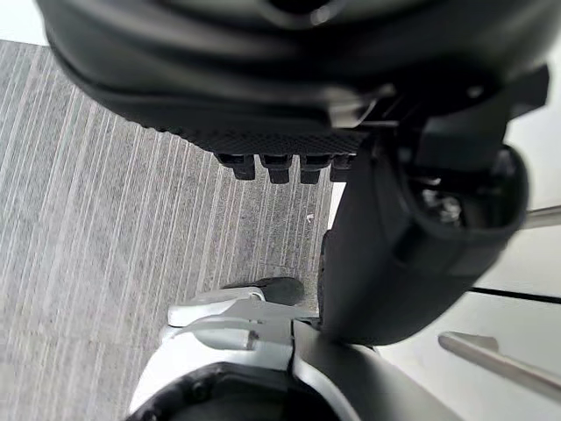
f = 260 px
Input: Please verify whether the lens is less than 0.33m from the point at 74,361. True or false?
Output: False.
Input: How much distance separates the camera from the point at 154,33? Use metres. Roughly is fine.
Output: 0.04m.
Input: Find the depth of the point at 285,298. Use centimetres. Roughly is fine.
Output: 60cm.
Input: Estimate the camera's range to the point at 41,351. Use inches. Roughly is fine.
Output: 22in.
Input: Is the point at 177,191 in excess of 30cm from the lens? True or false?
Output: True.
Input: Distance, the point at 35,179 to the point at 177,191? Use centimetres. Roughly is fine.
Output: 31cm.
